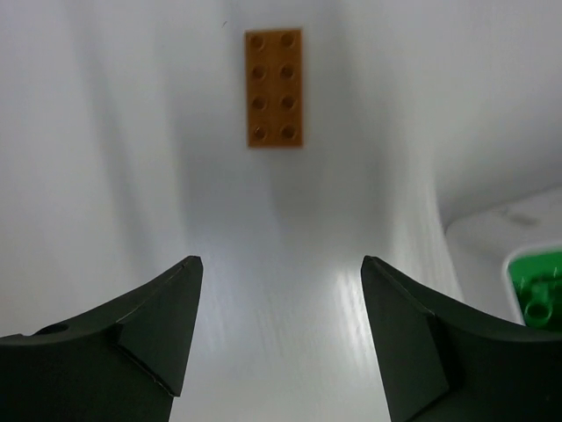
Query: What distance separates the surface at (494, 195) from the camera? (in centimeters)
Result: 19.4cm
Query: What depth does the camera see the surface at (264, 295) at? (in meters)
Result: 0.216m
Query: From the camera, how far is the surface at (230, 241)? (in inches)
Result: 8.4in
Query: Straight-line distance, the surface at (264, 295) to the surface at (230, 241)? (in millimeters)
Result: 40mm
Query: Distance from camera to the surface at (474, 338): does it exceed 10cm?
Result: no
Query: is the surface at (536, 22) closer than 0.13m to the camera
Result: no
